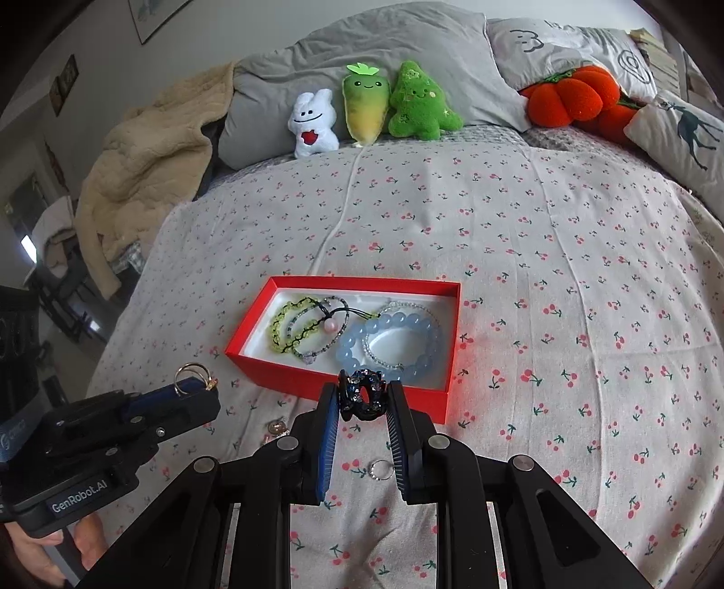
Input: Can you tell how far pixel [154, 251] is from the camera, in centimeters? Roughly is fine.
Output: 57 cm
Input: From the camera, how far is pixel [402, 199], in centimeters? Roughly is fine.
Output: 36 cm
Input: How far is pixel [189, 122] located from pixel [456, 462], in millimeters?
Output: 1011 mm
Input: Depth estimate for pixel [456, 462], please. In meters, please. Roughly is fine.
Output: 0.07 m
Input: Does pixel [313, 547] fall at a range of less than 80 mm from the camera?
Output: no
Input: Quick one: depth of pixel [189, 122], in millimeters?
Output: 581 mm
